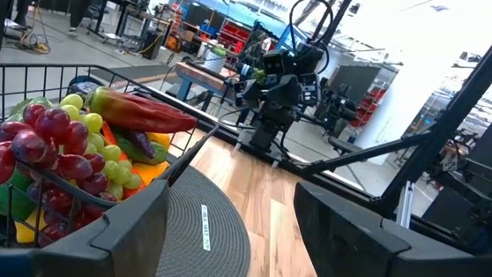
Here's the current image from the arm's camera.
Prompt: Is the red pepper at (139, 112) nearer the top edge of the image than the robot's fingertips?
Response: Yes.

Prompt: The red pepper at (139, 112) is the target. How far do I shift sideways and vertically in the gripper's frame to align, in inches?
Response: In gripper coordinates, pointing the fingers straight at the red pepper at (139, 112) calls for a shift of 4 inches to the left and 1 inch down.

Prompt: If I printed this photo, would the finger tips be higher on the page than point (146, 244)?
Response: Yes.

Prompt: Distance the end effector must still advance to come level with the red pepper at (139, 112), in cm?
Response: The forward distance from the fingertips along the gripper's pointing direction to the red pepper at (139, 112) is 23 centimetres.

